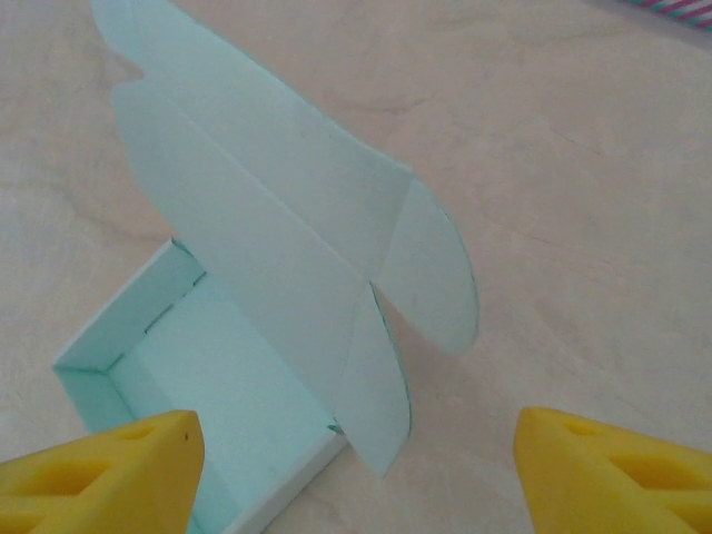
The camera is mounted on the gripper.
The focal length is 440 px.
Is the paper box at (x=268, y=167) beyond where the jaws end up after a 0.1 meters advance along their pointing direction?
No.
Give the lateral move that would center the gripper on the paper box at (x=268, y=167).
Left 2.8 centimeters.
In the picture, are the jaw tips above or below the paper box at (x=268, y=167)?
Below.
